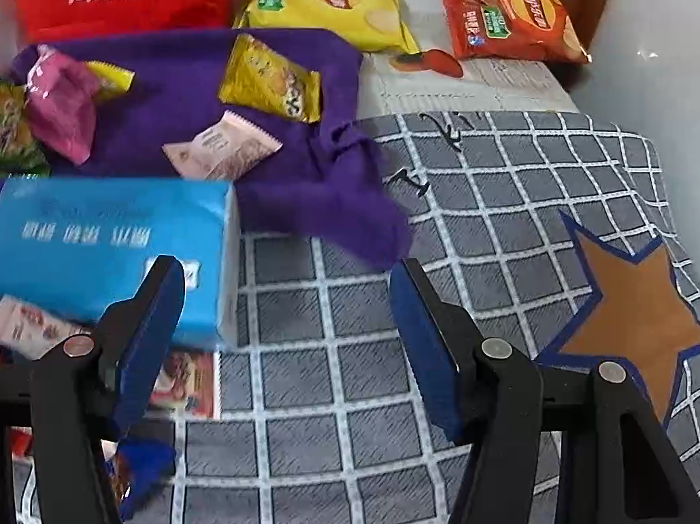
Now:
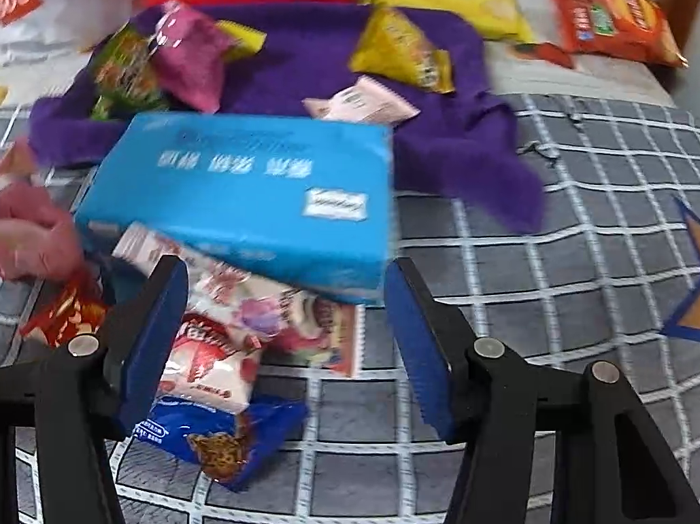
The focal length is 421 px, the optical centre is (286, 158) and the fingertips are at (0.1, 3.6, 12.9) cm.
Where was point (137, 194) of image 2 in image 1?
[7, 265]
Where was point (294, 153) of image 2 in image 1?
[135, 222]
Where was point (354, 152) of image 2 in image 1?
[191, 215]
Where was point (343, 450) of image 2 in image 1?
[210, 484]
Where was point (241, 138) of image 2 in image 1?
[90, 206]
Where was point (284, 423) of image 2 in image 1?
[156, 462]
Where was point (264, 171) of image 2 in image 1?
[109, 241]
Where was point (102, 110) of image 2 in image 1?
out of view
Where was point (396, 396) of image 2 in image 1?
[254, 435]
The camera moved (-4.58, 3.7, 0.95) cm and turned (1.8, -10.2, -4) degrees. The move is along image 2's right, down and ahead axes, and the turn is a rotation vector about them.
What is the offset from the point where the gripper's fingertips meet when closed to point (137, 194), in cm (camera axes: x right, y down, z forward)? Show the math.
Match in image 1: (7, 265)
Lens distortion: too large to triangulate
Depth: about 19.7 cm
Right of the camera: about -7.3 cm
Down from the camera: about 1.8 cm
Offset = (right, down, depth) - fingertips = (-7.3, 1.8, 19.7) - (0.1, 3.6, 12.9) = (-7.4, -1.8, 6.8) cm
Is that point where the fingertips would close? no
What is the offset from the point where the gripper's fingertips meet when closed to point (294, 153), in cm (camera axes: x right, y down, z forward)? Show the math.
Match in image 1: (135, 222)
Lens distortion: too large to triangulate
Depth: about 20.6 cm
Right of the camera = (x - centre x) * depth / focal length = (294 - 286) * 20.6 / 421 = 0.4 cm
Down from the camera = (y - centre y) * depth / focal length = (153 - 158) * 20.6 / 421 = -0.2 cm
Offset = (right, down, depth) - fingertips = (0.4, -0.2, 20.6) - (0.1, 3.6, 12.9) = (0.3, -3.8, 7.7) cm
Is that point where the fingertips would close? no
